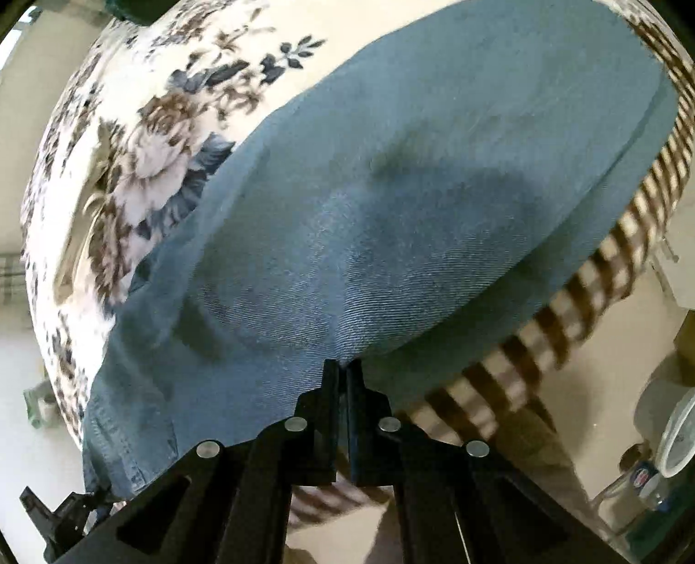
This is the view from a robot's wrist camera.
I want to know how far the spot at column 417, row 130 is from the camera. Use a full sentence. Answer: Along the camera's viewing axis, the spot at column 417, row 130 is 113 millimeters out.
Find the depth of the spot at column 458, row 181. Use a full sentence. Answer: In this image, the depth of the spot at column 458, row 181 is roughly 104 millimeters.
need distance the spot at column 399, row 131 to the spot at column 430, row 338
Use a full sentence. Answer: From the spot at column 399, row 131 to the spot at column 430, row 338 it is 91 millimeters.
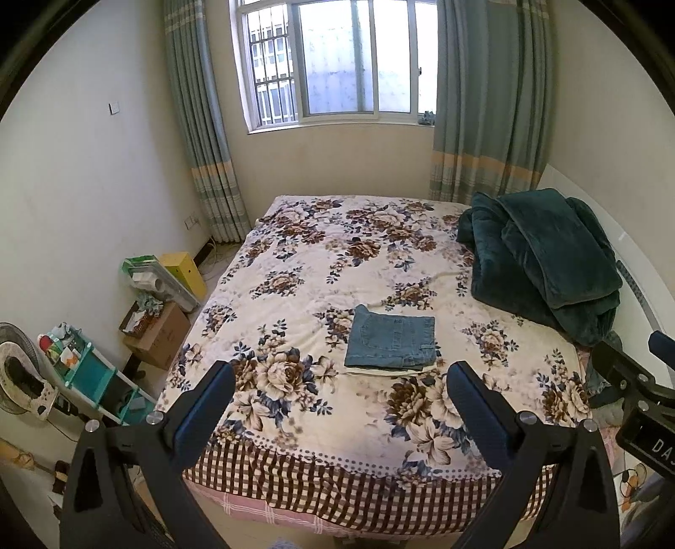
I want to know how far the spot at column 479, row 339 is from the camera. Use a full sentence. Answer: Along the camera's viewing axis, the spot at column 479, row 339 is 880 millimeters out.
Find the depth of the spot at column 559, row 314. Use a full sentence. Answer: In this image, the depth of the spot at column 559, row 314 is roughly 770 millimeters.
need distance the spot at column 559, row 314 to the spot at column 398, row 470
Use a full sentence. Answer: From the spot at column 559, row 314 to the spot at column 398, row 470 it is 851 millimeters.
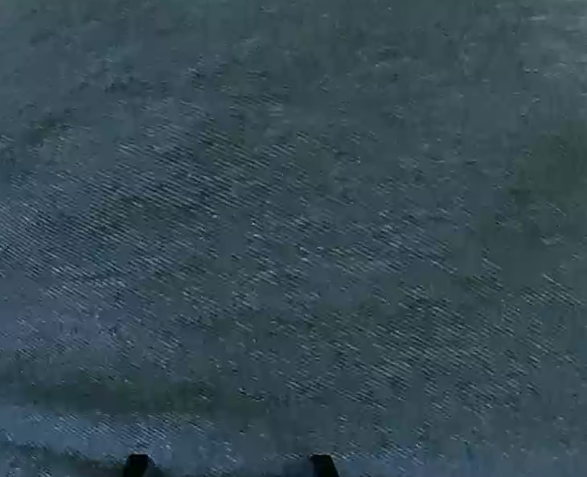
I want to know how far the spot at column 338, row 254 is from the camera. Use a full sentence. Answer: Along the camera's viewing axis, the spot at column 338, row 254 is 107 millimeters out.
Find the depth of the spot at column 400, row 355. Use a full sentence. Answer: In this image, the depth of the spot at column 400, row 355 is roughly 105 millimeters.
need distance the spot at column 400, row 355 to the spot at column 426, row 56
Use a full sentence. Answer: From the spot at column 400, row 355 to the spot at column 426, row 56 it is 70 millimeters.
